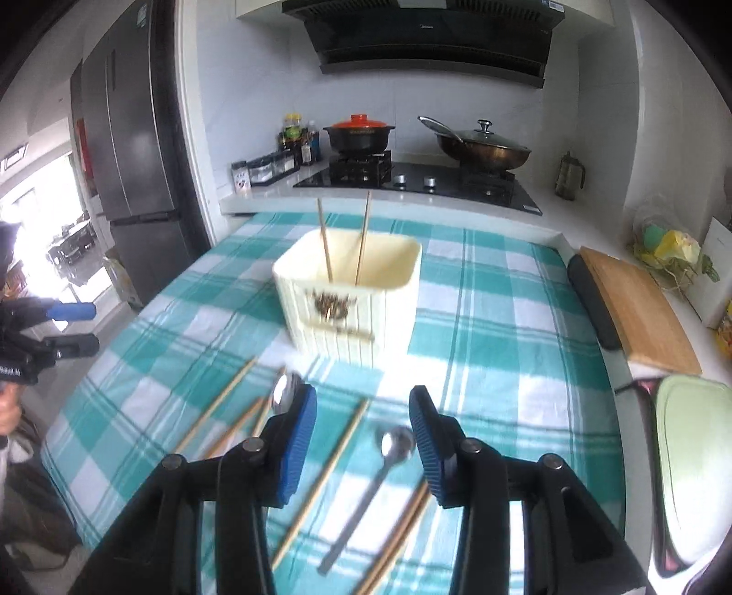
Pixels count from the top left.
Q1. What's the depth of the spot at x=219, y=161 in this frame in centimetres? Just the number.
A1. 75.4

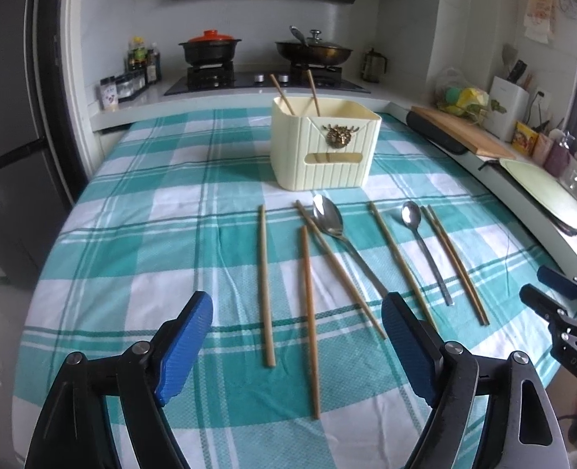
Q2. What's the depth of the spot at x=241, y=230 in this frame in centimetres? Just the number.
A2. 33.7

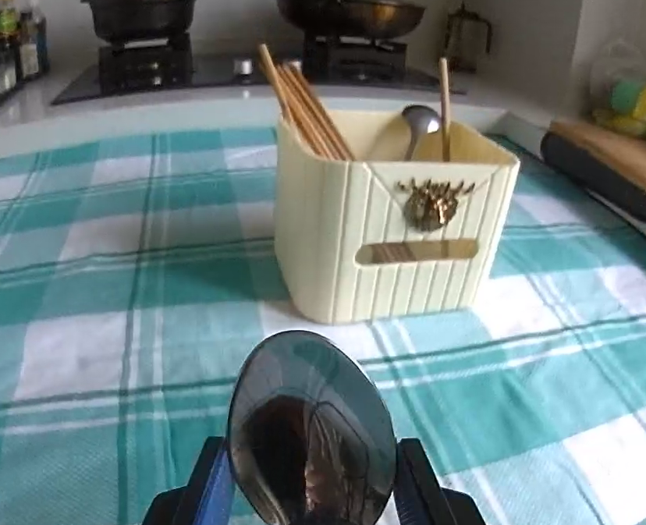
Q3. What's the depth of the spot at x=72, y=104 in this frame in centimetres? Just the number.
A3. 68.2

